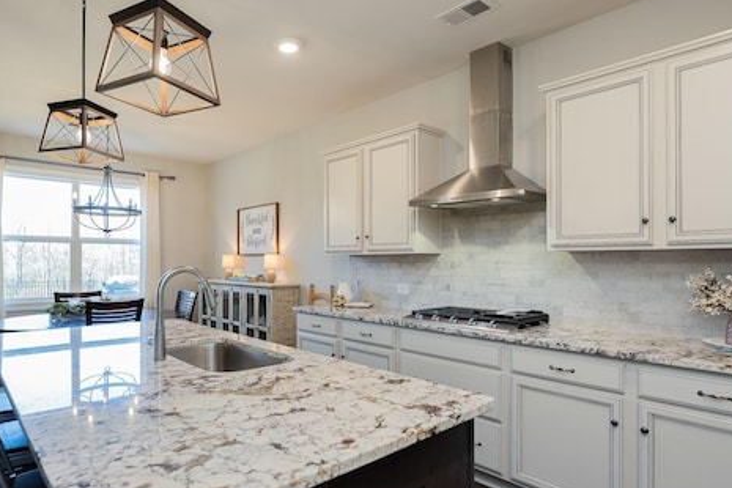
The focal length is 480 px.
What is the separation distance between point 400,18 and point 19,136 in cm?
443

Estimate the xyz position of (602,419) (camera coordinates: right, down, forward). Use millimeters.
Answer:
(1059, 796, 2243)

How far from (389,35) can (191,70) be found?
1.43 metres

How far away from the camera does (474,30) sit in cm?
300

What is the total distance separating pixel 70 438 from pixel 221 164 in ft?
18.2

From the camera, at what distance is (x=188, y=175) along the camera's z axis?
6246mm

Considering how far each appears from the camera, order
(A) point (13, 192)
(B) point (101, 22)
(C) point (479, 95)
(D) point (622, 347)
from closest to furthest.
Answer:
(D) point (622, 347) < (B) point (101, 22) < (C) point (479, 95) < (A) point (13, 192)

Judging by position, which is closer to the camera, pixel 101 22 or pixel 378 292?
pixel 101 22

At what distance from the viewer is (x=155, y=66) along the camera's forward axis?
1499mm

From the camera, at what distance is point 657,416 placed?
6.85 feet

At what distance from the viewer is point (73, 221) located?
5.26m

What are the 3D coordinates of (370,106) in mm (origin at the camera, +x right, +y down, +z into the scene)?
(28, -1195, 4236)

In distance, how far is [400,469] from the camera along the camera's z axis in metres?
1.12

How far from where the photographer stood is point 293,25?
2850 mm

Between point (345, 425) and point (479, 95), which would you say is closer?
point (345, 425)

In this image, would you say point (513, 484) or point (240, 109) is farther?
point (240, 109)

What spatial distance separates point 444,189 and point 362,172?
83cm

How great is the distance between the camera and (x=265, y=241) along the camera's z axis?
5302 millimetres

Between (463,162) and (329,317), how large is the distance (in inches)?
58.8

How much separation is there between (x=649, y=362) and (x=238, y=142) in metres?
4.51

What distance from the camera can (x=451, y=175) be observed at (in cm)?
360

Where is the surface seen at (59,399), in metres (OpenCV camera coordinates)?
(-0.86, 0.43, 1.25)

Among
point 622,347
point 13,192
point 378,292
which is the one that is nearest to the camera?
point 622,347
